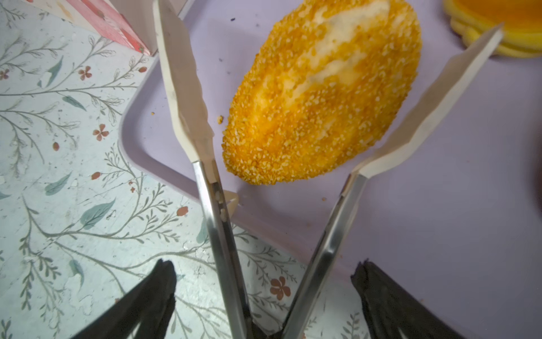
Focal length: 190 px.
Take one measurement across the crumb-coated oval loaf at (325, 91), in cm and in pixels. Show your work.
True size ≈ 8.6 cm
Edges: (257, 53), (389, 126)
Size in the image = √((389 − 257)² + (126 − 53)²) = 151 px
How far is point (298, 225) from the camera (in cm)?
13.8
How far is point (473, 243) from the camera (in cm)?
12.8
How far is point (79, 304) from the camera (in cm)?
14.1
